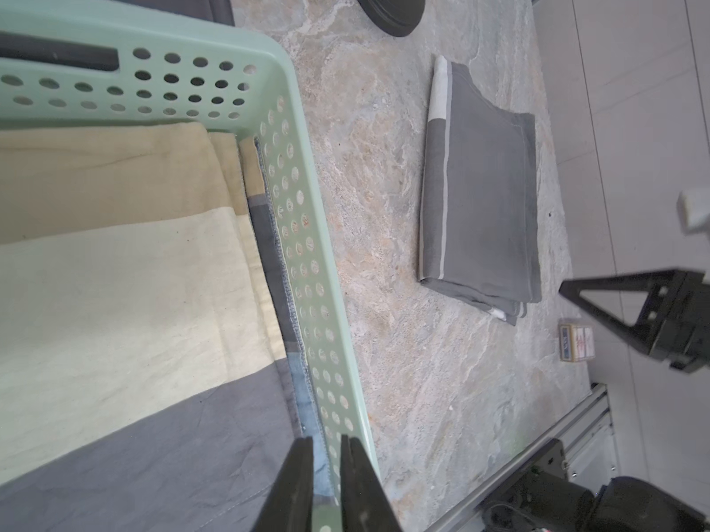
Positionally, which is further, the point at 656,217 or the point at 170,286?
the point at 656,217

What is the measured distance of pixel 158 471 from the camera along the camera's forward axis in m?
0.18

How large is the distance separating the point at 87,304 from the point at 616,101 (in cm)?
78.1

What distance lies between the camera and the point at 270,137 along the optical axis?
0.21 metres

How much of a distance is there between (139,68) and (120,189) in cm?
7.1

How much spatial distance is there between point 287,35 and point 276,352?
0.27 metres

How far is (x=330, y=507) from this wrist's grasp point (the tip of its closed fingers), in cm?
19.1

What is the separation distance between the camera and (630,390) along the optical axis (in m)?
0.58

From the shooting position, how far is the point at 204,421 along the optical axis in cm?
19.5

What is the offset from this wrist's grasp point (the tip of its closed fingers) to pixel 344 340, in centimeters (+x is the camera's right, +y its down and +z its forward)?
(0.0, -0.8, 9.3)

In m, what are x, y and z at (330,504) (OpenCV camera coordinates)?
(-0.021, 0.183, 0.240)

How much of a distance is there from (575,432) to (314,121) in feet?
1.96

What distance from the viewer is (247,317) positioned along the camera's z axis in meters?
0.22

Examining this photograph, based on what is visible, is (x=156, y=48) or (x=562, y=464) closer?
(x=156, y=48)

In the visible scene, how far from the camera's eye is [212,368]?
19.9cm

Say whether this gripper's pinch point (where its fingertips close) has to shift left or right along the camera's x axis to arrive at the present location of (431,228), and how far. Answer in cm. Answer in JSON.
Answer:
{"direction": "right", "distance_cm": 9.5}

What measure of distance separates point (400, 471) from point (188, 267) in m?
0.27

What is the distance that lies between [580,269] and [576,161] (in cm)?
19.4

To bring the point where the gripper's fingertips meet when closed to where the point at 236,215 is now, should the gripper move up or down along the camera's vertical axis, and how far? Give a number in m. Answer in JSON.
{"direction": "up", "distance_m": 0.088}

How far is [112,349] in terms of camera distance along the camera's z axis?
171 mm

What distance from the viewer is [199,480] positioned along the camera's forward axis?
0.19 metres

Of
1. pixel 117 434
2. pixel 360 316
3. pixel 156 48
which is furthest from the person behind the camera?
pixel 360 316

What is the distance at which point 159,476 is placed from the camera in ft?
0.59

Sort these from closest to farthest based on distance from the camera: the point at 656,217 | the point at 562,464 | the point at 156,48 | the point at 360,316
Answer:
the point at 156,48 → the point at 360,316 → the point at 562,464 → the point at 656,217

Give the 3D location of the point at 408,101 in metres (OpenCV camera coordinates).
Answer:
(0.062, -0.181, 0.359)

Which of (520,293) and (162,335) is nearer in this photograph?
(162,335)

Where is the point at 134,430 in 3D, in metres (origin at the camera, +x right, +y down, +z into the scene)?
(-0.138, 0.096, 0.174)
